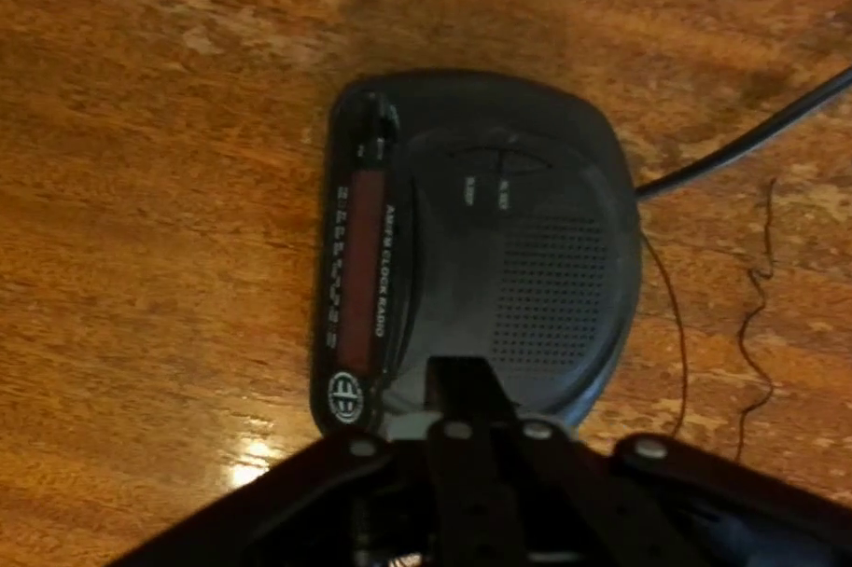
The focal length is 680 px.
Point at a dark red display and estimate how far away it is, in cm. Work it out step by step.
Location: (364, 219)
Edge pixels: (352, 372), (368, 169)
Span in the image = sqrt((368 - 352)^2 + (372 - 169)^2) = 204 px
Physical span ≈ 7.1 cm
Distance from the camera = focal length * physical span / span in the image = 680 * 7.1 / 204 = 23.7 cm
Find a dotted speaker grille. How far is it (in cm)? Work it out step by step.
Location: (554, 247)
Edge pixels: (541, 372), (563, 210)
Span in the image = sqrt((563 - 541)^2 + (372 - 210)^2) = 163 px
Physical span ≈ 5.4 cm
Distance from the camera = focal length * physical span / span in the image = 680 * 5.4 / 163 = 22.5 cm
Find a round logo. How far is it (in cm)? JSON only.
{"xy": [343, 382], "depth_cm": 25.0}
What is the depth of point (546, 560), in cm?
9.7
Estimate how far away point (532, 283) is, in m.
0.22
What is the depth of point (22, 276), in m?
0.27
